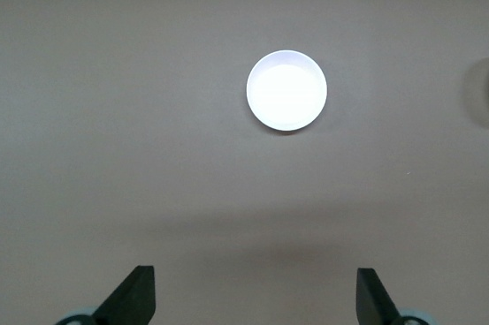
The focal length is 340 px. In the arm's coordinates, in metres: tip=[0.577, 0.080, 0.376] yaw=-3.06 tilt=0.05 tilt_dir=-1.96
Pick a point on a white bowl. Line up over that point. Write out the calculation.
White bowl: at (286, 84)
Where the gripper would land: (267, 173)
Error right in the picture: about 0.034 m
Error up in the picture: about 0.142 m
Picture right, in the arm's axes = (cos(yaw), sin(yaw)) = (cos(-3.06), sin(-3.06)) = (-0.997, -0.082)
Picture up, in the arm's axes = (-sin(yaw), cos(yaw)) = (0.082, -0.997)
Move = error right * picture right + error up * picture up = 0.034 * (-0.997, -0.082) + 0.142 * (0.082, -0.997) = (-0.022, -0.144) m
Goal = tip + move = (0.577, 0.080) + (-0.022, -0.144) = (0.555, -0.064) m
Length of the move = sqrt((-0.022)^2 + (-0.144)^2) = 0.146 m
Lined up already (within 0.02 m)? 0.146 >= 0.02, so no
